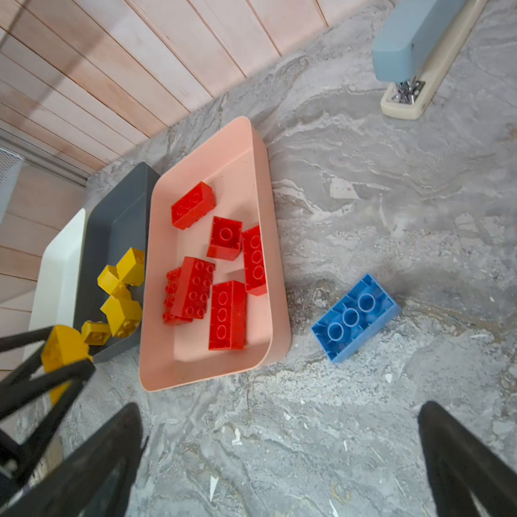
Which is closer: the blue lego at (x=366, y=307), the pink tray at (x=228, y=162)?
It's the blue lego.
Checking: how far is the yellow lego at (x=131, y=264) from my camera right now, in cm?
Around 40.9 cm.
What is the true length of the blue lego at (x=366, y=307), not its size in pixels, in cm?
It comes to about 6.4 cm.
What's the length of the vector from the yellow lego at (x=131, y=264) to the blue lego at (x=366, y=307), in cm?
Approximately 33.5 cm.
